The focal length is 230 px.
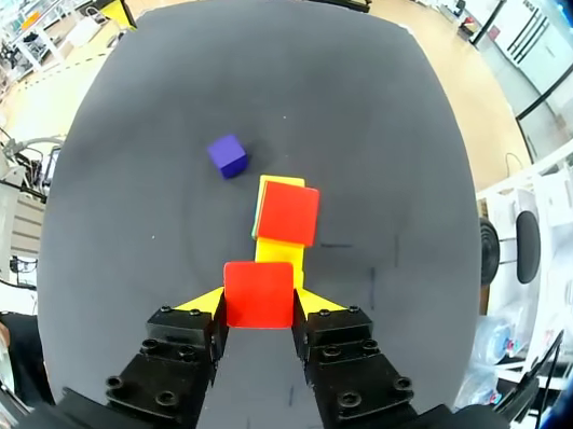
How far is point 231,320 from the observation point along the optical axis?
0.09m

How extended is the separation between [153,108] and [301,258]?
0.28 meters

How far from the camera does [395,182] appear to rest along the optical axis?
0.853 feet

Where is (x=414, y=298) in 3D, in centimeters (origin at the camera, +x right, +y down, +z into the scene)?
(15.7, 10.1, 23.1)

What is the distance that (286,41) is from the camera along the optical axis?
0.30 metres

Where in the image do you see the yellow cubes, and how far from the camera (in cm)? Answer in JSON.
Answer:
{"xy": [281, 251], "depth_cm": 14.2}

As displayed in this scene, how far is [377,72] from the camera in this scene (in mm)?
304

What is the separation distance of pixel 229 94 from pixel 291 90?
0.08 metres

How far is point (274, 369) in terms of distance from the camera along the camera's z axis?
0.20m

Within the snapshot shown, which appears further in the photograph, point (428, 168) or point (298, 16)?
point (298, 16)

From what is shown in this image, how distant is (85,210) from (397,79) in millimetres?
516

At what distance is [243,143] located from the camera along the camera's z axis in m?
0.25

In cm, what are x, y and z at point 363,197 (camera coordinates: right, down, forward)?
(8.8, -1.9, 25.1)

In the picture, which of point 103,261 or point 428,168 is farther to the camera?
point 428,168

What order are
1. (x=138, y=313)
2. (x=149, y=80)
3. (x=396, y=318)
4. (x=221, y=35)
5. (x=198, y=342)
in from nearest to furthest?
(x=198, y=342) → (x=138, y=313) → (x=396, y=318) → (x=149, y=80) → (x=221, y=35)

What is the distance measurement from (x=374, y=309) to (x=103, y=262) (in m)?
0.32

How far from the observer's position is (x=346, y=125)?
0.888ft

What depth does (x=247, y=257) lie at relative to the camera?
22.3cm
